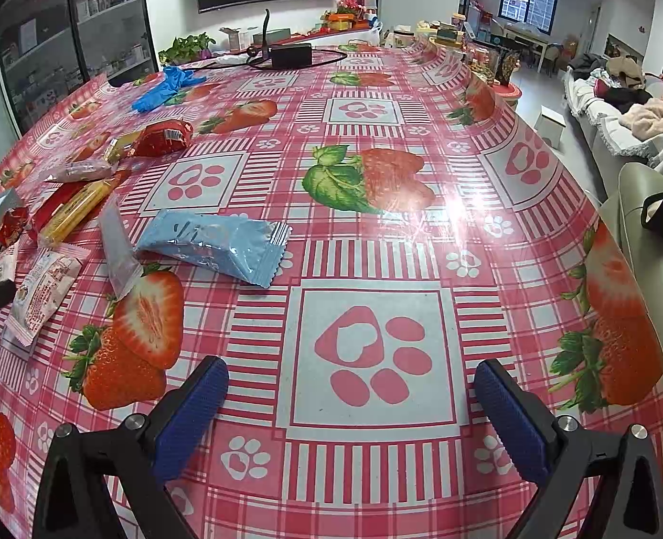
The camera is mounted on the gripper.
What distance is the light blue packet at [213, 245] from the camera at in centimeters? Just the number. 13.6
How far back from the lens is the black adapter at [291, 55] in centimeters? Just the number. 37.2
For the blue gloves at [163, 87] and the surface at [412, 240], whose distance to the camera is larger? blue gloves at [163, 87]
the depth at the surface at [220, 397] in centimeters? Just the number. 10.1
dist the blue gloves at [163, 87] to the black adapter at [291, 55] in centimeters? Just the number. 21.2
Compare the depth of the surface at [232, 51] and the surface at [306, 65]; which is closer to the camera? surface at [306, 65]
